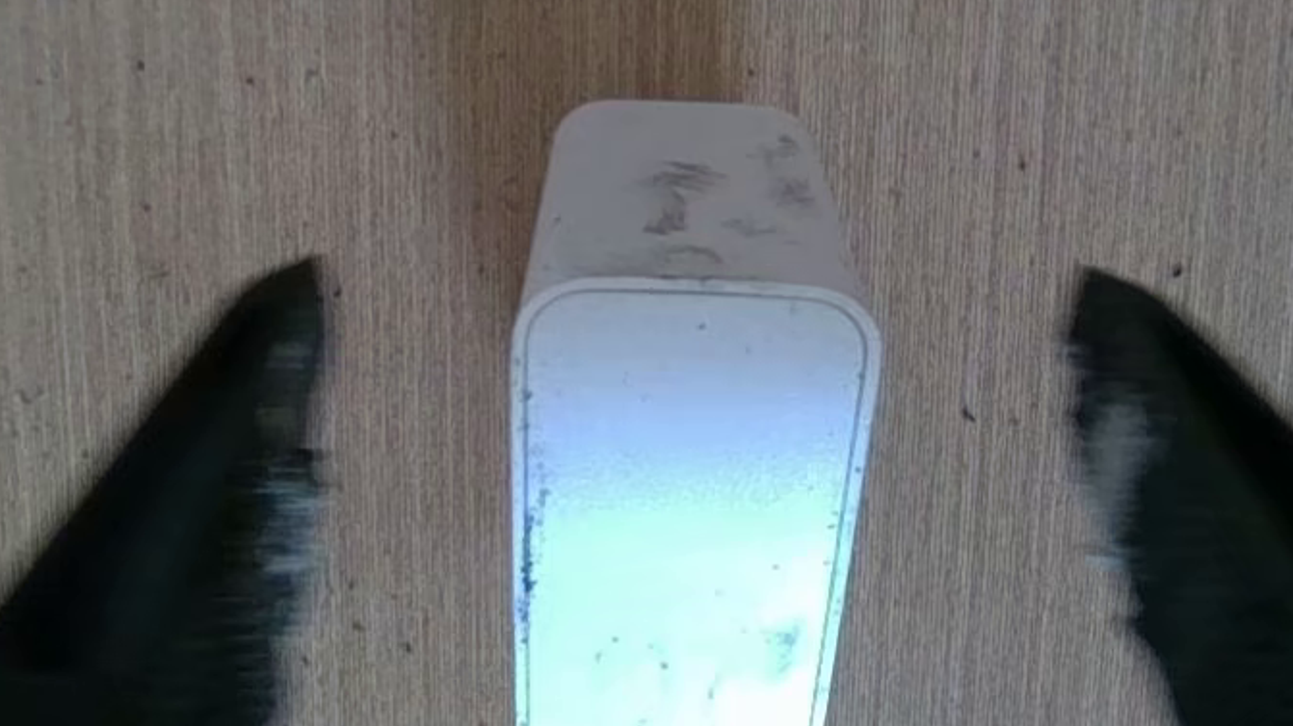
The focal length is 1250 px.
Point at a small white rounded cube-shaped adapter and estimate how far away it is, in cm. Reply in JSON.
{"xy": [698, 343], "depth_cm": 10.4}
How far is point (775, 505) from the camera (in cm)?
10.8
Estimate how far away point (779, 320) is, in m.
0.103
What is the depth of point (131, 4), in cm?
15.9
